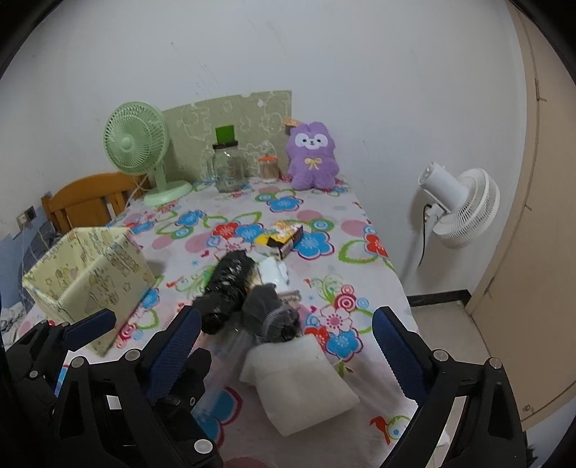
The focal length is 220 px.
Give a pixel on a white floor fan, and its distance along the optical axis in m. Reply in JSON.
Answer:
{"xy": [464, 205], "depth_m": 0.487}

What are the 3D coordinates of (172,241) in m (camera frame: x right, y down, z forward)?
(-0.225, -0.011, 0.399)

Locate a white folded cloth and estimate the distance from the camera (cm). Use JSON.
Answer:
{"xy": [299, 385], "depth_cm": 15.5}

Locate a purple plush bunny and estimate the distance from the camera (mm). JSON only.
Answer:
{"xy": [311, 158], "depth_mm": 549}

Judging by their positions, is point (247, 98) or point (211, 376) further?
point (247, 98)

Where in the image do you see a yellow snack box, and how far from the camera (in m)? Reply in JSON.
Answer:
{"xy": [284, 238], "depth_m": 0.342}

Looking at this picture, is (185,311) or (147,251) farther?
(147,251)

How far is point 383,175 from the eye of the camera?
686mm

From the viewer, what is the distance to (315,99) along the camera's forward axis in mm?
563

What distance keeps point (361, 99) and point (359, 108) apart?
32 millimetres

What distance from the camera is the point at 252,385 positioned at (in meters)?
0.178

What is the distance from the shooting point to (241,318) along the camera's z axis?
22.6 centimetres

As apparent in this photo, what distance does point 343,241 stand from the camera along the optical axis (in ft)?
1.211

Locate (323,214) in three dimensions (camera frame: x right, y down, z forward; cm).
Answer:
(7.8, -6.9, 45.8)

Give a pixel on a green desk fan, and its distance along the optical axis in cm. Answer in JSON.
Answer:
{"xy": [139, 148], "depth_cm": 44.2}

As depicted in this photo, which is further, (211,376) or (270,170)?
(270,170)

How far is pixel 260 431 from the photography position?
13.9 centimetres

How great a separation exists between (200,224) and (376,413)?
45.1cm

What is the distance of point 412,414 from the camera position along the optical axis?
134 millimetres

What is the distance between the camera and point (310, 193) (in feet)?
1.841

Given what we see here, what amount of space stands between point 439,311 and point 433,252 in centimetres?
44.7

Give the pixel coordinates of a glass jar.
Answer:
[229, 166]

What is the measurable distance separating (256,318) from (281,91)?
2.106 ft
